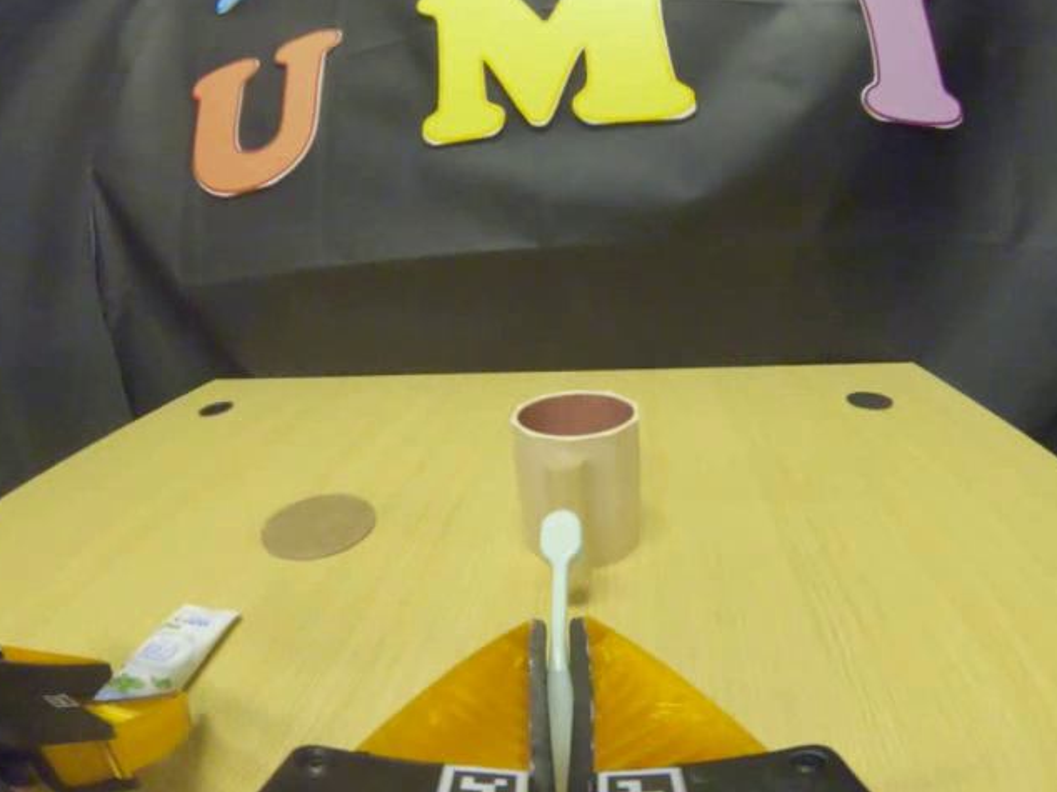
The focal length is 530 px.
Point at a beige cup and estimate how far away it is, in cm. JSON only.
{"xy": [581, 469], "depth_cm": 29.0}
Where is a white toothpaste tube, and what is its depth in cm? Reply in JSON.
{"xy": [165, 661], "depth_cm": 19.9}
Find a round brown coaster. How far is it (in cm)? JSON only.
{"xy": [320, 524], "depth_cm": 37.5}
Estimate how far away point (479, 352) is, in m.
0.714
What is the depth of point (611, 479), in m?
0.301
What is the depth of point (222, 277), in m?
0.700
